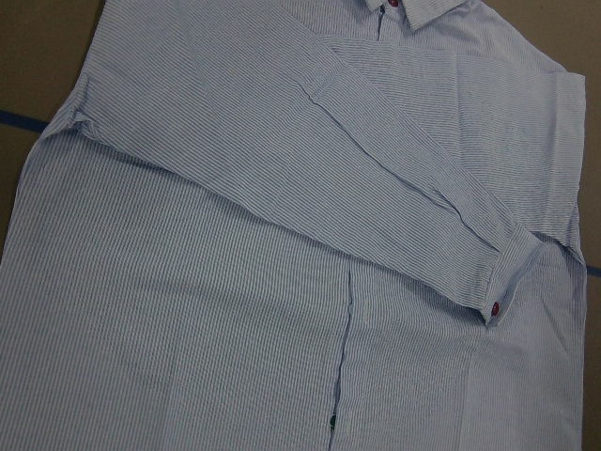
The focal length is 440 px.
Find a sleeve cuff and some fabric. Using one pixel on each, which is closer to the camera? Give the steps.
Sleeve cuff: at (518, 257), depth: about 45.1 cm
Fabric: at (295, 213), depth: about 38.1 cm
Compare the depths: 38.1 < 45.1
Closer to the camera: fabric
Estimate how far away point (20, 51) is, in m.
0.333
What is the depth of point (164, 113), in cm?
36.0
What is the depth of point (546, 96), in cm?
51.4
